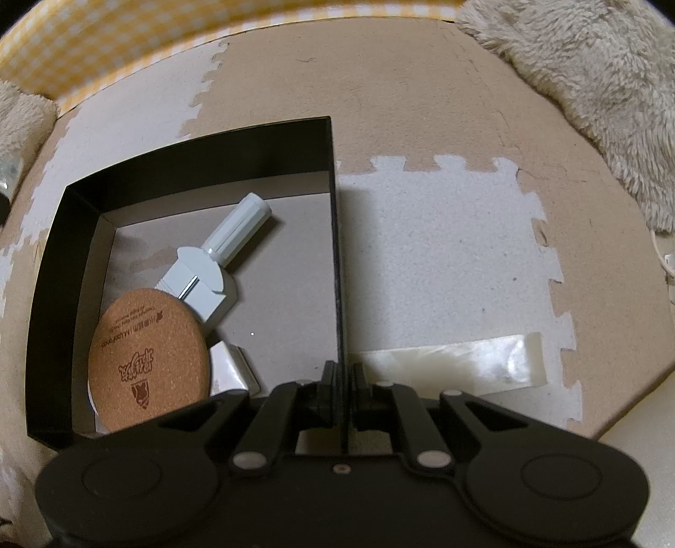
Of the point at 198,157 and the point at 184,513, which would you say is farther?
the point at 198,157

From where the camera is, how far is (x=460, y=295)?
0.180m

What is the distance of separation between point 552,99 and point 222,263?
35.5cm

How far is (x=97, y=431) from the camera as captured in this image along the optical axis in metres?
0.160

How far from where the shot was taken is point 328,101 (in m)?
0.238

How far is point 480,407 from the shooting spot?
81 mm

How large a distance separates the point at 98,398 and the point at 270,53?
0.372m

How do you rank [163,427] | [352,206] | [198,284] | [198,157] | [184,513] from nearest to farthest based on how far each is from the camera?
[184,513] < [163,427] < [198,157] < [198,284] < [352,206]

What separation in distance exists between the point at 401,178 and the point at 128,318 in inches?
7.88

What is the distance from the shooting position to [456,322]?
17.5cm

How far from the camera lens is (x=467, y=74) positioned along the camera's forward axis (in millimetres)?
246

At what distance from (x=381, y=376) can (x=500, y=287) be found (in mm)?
92

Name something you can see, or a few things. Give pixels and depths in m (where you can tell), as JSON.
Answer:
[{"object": "handle", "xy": [222, 259], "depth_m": 0.172}, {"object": "black box", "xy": [334, 236]}, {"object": "round cork coaster", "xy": [150, 358], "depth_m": 0.147}, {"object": "small silvery packet", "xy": [230, 367], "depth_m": 0.151}]

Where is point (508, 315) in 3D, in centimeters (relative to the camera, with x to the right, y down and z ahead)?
(10.0, 1.4, 17.4)

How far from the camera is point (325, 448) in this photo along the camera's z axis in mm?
143

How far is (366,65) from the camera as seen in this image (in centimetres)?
25.5

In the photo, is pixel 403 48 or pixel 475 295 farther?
pixel 403 48

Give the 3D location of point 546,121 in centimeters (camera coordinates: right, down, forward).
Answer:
(19.4, -16.5, 22.4)
